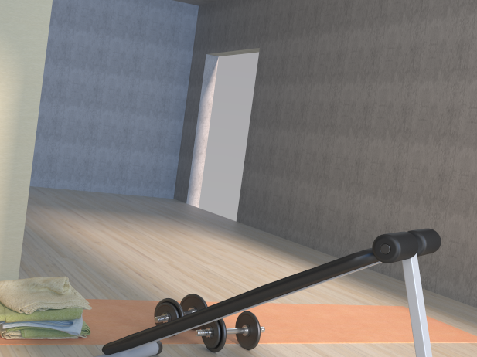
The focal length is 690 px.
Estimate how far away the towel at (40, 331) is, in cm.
309.0
